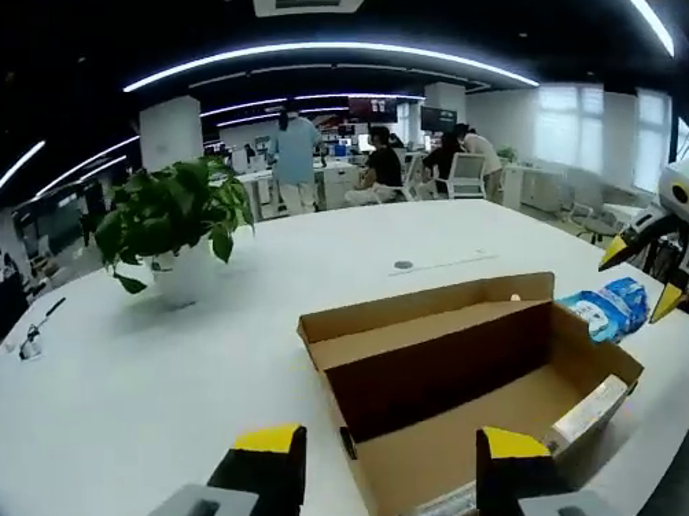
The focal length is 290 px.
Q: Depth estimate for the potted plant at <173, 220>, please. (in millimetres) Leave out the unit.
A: 430
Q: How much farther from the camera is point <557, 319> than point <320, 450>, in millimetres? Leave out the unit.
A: 36
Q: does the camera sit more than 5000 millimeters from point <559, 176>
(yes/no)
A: no
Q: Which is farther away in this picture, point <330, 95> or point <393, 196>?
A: point <330, 95>
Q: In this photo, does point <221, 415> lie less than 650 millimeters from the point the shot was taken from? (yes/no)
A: yes
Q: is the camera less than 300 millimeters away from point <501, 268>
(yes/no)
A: no
